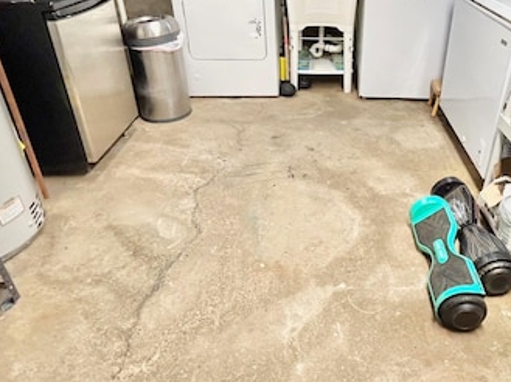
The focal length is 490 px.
Q: what depth is the black metal trash can located at x=157, y=67 at
[a] 2.97 m
[b] 5.94 m
A: a
Q: Could you estimate how far the surface at x=370, y=70 is from the camera?
[a] 5.71 m
[b] 3.33 m
A: b
Q: I need to know which of the surface at x=143, y=84 and the surface at x=468, y=356 is farther from the camera.
[a] the surface at x=468, y=356
[b] the surface at x=143, y=84
A: b
